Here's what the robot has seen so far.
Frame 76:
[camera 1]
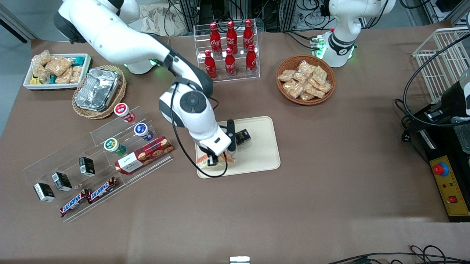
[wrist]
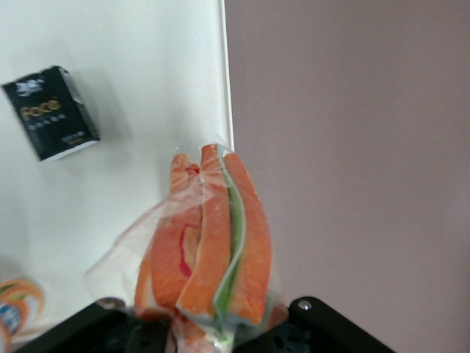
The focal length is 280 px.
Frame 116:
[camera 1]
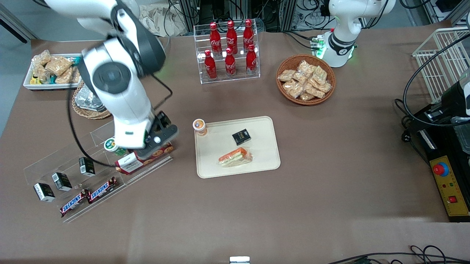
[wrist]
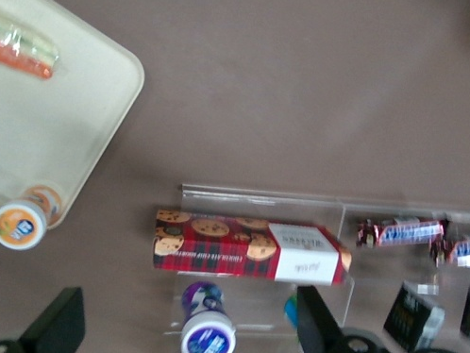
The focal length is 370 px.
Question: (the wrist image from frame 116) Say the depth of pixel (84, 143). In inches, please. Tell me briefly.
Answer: The distance from the camera to pixel (84, 143) is 18.2 inches.

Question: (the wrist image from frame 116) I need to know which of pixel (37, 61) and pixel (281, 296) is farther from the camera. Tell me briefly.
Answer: Of pixel (37, 61) and pixel (281, 296), the one sitting further away is pixel (281, 296).

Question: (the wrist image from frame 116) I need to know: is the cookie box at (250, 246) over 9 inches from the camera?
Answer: Yes

